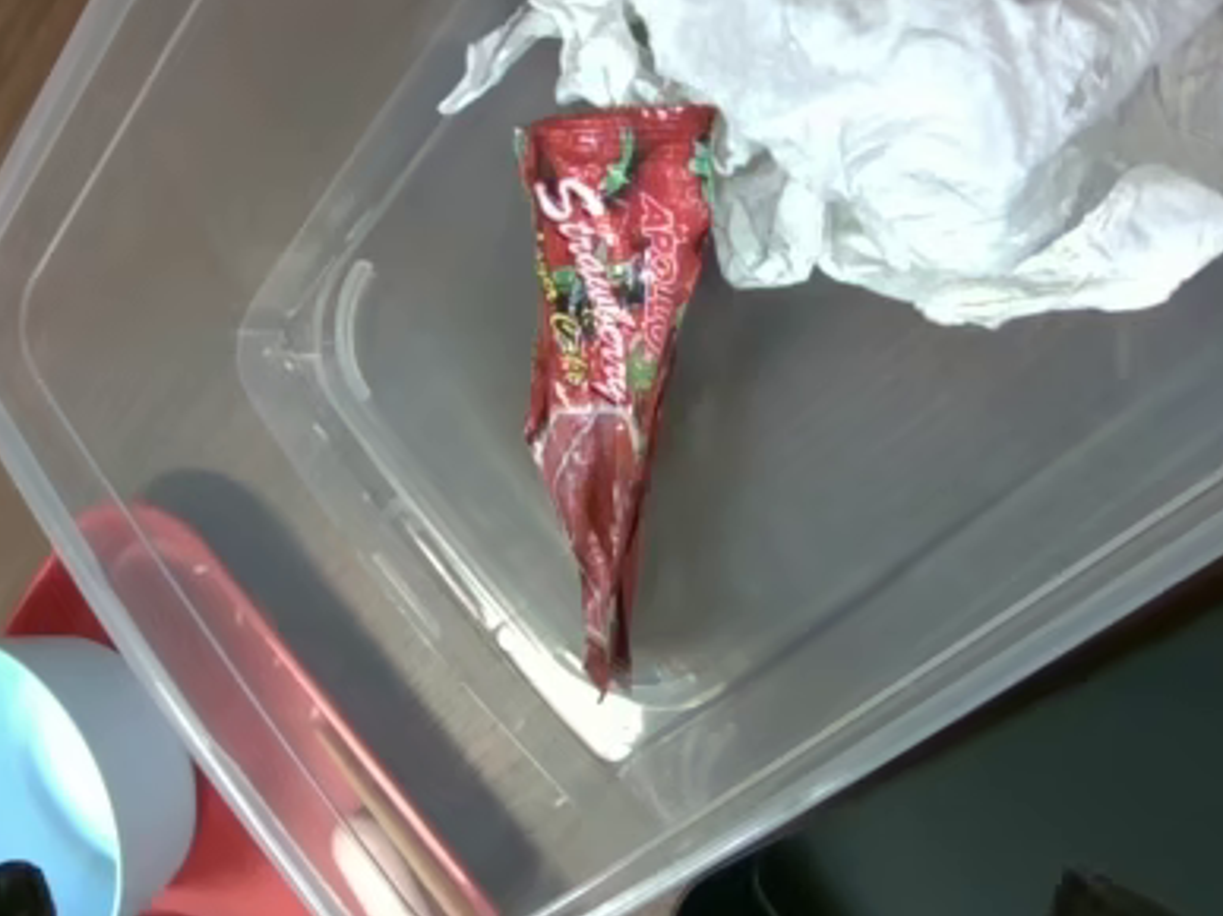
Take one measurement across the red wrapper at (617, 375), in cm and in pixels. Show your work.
True size ≈ 13.4 cm
Edges: (617, 112), (617, 680)
Size in the image = 680 - 112 = 568 px
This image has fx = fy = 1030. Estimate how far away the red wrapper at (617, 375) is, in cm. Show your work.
Depth = focal length * true size / size in the image = 1030 * 13.4 / 568 = 24.3 cm
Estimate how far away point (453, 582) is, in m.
0.290
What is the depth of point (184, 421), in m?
0.328
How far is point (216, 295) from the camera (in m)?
0.272
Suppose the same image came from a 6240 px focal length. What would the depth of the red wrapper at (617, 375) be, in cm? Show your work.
Depth = focal length * true size / size in the image = 6240 * 13.4 / 568 = 147.2 cm
